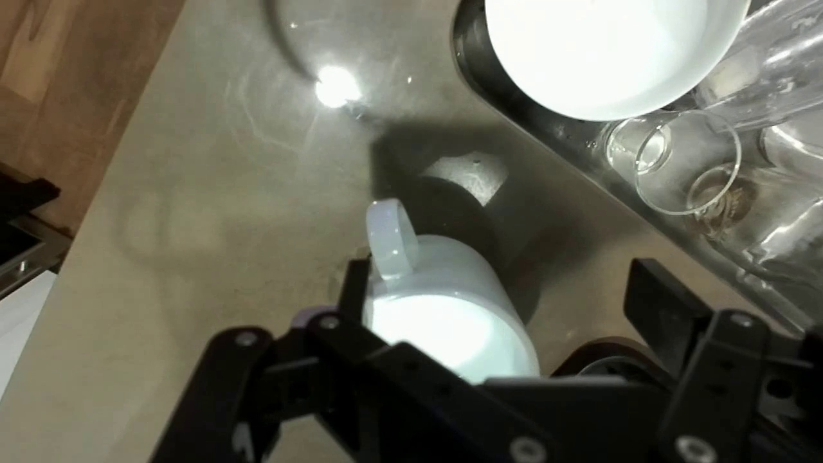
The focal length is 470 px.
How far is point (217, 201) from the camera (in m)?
0.236
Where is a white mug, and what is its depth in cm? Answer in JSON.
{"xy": [438, 304], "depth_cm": 17.5}
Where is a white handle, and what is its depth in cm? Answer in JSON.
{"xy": [393, 238], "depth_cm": 17.9}
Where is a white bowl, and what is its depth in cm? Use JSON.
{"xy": [604, 58], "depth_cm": 33.1}
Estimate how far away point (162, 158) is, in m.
0.228
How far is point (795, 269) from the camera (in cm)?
39.7
